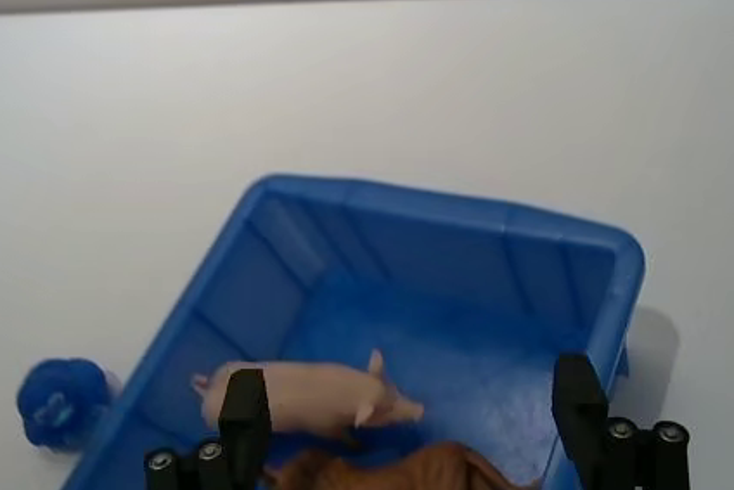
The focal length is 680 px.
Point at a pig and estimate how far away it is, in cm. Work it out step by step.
Pixel: (309, 397)
Opposite edges: (305, 363), (311, 434)
Apparent size = sqrt((311 - 305)^2 + (434 - 363)^2) = 71 px
True size: about 2.8 cm
Depth = focal length * true size / apparent size = 680 * 2.8 / 71 = 26.8 cm
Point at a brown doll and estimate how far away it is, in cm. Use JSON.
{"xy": [393, 489], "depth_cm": 25.1}
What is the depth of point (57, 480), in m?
0.346
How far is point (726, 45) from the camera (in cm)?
36.3
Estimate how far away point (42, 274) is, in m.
0.447
